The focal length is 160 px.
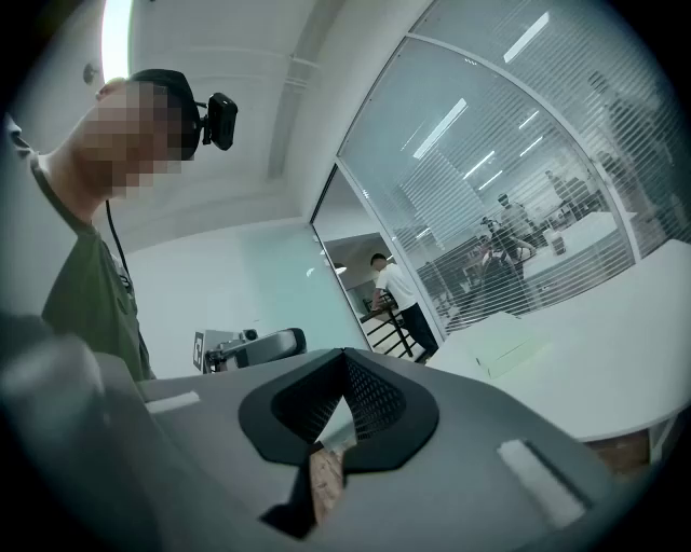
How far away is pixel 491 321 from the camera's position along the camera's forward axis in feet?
1.798

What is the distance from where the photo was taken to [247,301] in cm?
133.9

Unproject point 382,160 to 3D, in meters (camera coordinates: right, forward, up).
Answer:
(0.223, 0.882, 0.672)

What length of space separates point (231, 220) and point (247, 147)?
902 millimetres

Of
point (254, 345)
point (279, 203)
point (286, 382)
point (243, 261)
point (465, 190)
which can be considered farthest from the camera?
point (279, 203)

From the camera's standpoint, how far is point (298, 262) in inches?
65.88

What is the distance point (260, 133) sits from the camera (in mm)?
1373

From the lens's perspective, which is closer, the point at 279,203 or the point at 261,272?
the point at 261,272

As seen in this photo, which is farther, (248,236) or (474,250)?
(248,236)

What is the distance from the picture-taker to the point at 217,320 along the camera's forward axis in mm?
1168

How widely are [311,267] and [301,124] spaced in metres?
1.618

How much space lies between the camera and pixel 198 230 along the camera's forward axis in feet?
5.043

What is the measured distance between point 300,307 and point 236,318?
0.589m

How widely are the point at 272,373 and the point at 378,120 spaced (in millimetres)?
1237

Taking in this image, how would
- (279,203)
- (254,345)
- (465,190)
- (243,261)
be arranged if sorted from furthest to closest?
(279,203) → (243,261) → (465,190) → (254,345)

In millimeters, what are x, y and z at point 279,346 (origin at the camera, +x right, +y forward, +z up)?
(-72, 158, -83)

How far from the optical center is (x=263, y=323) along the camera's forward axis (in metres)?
1.316

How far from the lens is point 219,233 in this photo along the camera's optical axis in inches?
56.86

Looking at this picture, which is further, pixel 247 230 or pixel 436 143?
pixel 247 230

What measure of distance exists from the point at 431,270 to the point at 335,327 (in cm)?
107.4

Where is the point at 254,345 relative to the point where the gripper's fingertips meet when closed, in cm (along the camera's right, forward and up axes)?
(-9.9, 5.6, -3.5)

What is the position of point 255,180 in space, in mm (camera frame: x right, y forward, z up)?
(-1252, 1908, 1220)

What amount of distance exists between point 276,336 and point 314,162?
5.634ft

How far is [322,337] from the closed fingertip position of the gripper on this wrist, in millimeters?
1502

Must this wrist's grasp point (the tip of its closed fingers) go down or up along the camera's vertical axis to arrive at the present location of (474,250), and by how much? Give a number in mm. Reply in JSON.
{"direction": "up", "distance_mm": 140}

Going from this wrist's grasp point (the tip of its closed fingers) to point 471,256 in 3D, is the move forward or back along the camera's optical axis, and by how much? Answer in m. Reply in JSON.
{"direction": "forward", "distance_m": 0.563}

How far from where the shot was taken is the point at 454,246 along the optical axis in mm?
726
